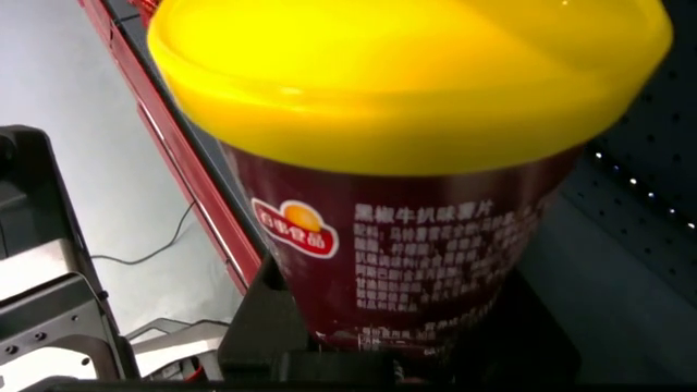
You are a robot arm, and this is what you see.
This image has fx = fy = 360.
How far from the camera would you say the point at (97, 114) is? Depth: 151.1 centimetres.
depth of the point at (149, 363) It's 91.8 centimetres away.
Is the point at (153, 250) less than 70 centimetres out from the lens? nope
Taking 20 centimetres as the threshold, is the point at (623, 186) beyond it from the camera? yep
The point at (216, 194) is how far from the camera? Around 37.0 centimetres.
